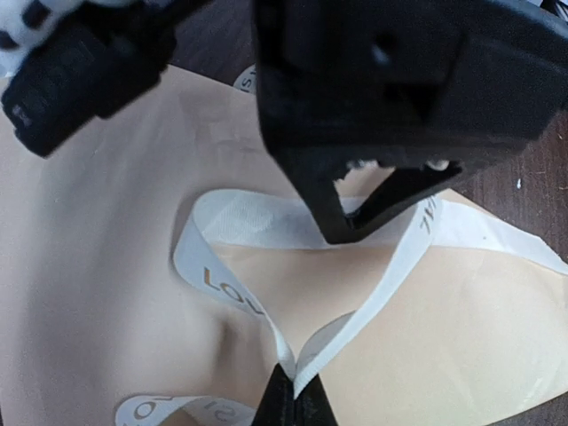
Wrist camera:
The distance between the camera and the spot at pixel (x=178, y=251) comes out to 13.8 centimeters.
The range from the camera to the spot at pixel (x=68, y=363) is 11.4 centimeters.
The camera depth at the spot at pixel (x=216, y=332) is 12.7 centimeters.
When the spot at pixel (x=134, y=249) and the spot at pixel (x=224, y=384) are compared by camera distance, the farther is the spot at pixel (x=134, y=249).
